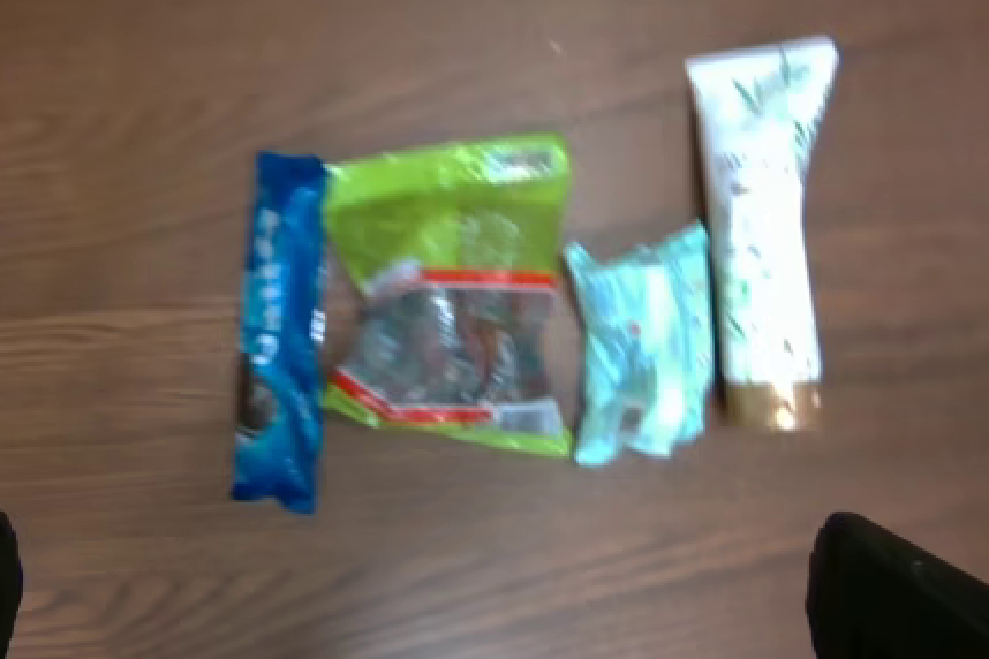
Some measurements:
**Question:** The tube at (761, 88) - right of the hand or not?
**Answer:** Yep.

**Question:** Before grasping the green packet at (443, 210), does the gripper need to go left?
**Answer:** Nope.

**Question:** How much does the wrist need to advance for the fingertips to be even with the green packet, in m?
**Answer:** Roughly 0.317m.

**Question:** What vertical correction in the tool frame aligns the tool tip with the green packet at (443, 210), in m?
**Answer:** 0.070m down.

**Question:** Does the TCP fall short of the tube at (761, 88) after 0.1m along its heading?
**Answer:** Yep.

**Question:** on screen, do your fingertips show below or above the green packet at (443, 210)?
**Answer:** Below.

